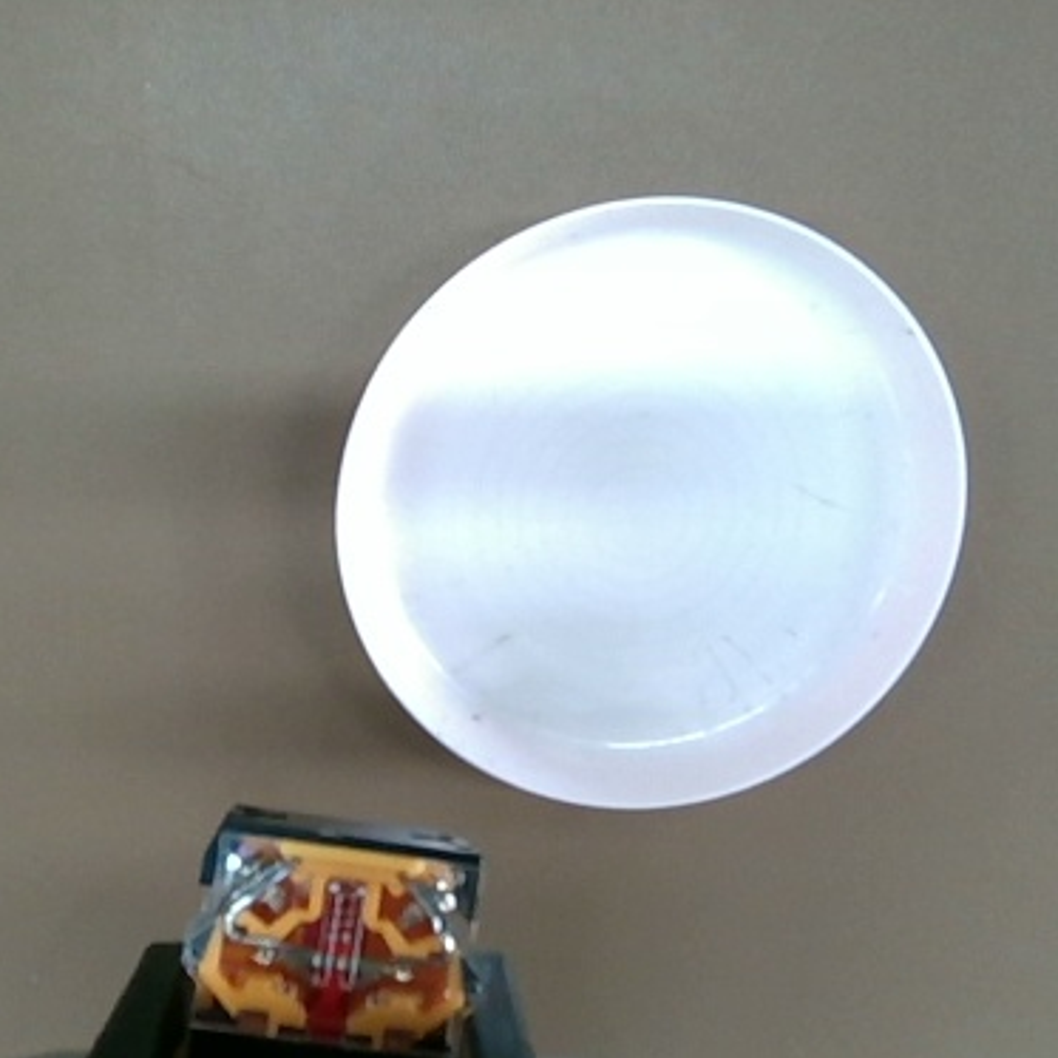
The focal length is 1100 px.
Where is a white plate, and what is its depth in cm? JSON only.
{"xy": [656, 480], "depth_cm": 33.8}
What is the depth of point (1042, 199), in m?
0.311
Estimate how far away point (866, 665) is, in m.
0.344
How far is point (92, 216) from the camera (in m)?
0.321
